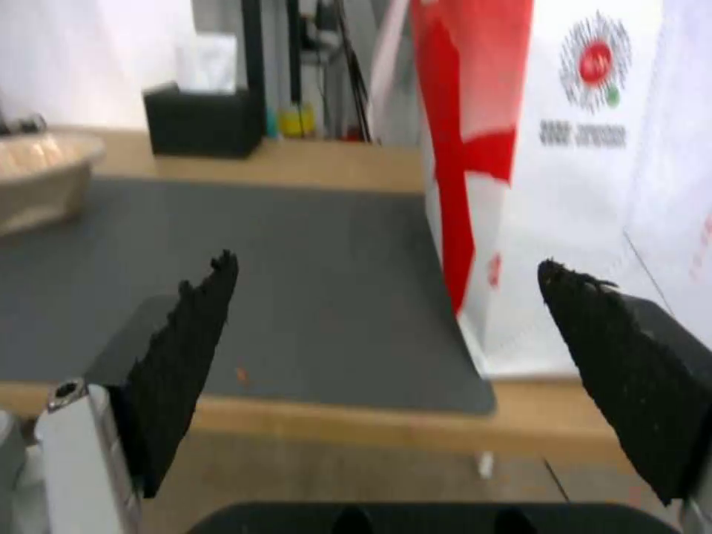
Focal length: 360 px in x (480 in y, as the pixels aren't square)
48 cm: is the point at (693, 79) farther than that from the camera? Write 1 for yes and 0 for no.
0

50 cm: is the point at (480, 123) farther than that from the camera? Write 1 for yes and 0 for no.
0

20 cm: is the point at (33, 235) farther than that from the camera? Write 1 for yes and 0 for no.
1

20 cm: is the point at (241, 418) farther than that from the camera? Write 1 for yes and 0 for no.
1

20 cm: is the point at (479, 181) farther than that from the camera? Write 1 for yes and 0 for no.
1

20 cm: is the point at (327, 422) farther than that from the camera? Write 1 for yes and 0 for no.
1

